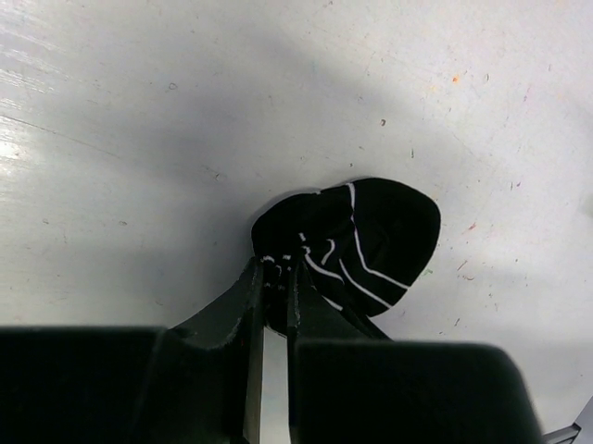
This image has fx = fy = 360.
* **pixel [424, 344] vs pixel [522, 215] nearer:** pixel [424, 344]
* **pixel [446, 91] distance from viewpoint (m):** 0.17
* **depth reading for pixel [498, 309] (m):** 0.28
* **camera-to-pixel [357, 203] distance (m):** 0.16
* **nearer the camera, pixel [551, 32] or pixel [208, 119]:** pixel [208, 119]
* **distance between pixel [522, 215] and pixel [551, 32] (m):** 0.11
